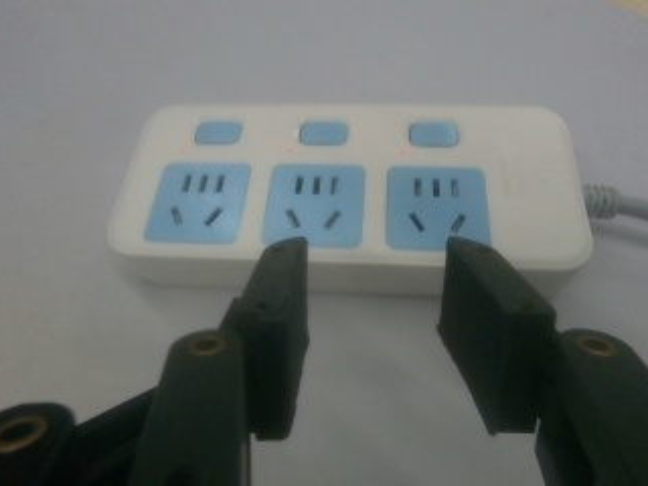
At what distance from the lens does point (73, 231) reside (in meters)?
0.20

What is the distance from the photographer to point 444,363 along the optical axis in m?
0.15

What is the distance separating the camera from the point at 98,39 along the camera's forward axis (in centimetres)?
26.0

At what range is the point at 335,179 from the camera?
0.523ft

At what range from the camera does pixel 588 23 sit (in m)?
0.23

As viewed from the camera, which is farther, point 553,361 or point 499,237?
point 499,237

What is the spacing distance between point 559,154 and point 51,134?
235 millimetres

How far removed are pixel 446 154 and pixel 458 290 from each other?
84 mm

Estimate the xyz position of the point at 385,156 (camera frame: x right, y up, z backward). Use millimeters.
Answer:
(23, 32, -162)

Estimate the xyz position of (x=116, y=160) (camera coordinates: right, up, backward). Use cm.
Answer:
(-10.0, 3.9, -21.4)

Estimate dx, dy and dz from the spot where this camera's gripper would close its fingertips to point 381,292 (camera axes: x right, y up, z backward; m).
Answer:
(0.009, -0.012, -0.052)

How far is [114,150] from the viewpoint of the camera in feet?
0.71

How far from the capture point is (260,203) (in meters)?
0.16

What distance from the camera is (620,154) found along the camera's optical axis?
0.19 metres

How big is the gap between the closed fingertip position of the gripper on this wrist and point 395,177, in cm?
5.6

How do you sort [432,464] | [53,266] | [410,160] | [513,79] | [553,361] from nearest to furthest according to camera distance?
[553,361] → [432,464] → [410,160] → [53,266] → [513,79]

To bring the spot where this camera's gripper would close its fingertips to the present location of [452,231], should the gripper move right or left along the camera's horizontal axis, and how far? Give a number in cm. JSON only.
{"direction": "right", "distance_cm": 3.1}

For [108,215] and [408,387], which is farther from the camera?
[108,215]

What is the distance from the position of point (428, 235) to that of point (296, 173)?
0.174ft

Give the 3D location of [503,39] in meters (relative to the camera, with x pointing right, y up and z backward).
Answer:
(0.096, 0.108, -0.230)

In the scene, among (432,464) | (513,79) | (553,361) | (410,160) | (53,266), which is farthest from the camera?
(513,79)

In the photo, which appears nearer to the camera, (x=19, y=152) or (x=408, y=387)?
(x=408, y=387)

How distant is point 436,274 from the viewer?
0.15 meters

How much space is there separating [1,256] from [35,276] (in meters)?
0.02

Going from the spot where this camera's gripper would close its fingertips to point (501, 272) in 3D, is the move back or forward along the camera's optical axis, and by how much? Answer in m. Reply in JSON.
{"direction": "back", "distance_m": 0.030}

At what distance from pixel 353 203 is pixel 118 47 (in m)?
0.19

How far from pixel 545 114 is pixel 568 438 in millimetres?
139
